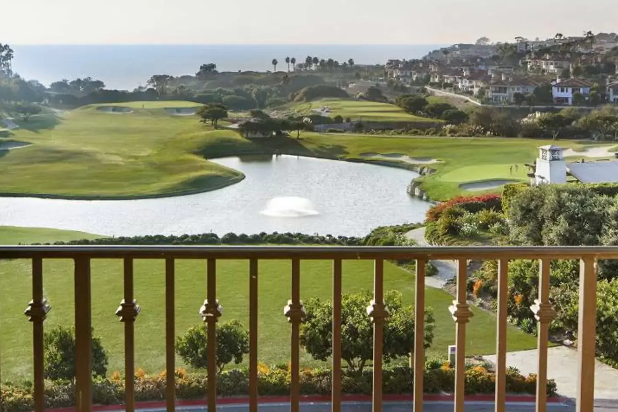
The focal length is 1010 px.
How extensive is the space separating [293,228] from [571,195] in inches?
166

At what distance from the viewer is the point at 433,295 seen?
14.8 m

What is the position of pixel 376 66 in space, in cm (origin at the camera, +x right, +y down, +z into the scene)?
(92, -191, 1405)

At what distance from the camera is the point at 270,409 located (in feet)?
42.8

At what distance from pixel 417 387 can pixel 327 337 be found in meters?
10.1

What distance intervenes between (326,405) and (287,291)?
7.53ft

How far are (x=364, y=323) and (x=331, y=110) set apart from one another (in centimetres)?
278

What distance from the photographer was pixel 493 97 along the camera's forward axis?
14.4 metres

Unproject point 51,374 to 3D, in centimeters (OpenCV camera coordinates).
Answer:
(-352, 230, 1360)

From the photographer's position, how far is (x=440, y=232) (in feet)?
45.5

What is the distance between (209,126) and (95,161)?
5.01ft

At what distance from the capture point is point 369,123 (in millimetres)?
13391

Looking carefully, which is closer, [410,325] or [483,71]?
[410,325]

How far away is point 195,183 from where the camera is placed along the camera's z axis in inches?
515

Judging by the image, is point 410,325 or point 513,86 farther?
point 513,86

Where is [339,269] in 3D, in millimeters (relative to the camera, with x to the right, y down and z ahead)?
(66, 137, 2163)

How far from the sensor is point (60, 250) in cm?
218

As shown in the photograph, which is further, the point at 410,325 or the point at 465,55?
the point at 465,55

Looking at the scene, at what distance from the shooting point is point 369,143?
530 inches

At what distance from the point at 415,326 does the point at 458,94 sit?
12329 millimetres

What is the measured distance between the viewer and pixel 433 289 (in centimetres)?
1464
